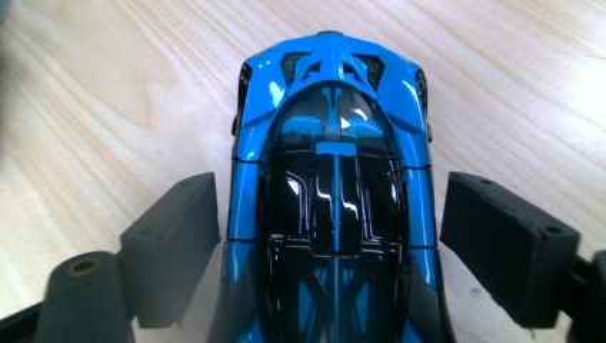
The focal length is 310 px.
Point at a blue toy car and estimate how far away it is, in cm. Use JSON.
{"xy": [333, 275], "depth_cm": 7.2}
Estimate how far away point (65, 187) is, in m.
0.121
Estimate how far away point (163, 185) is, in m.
0.121
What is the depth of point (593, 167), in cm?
12.2
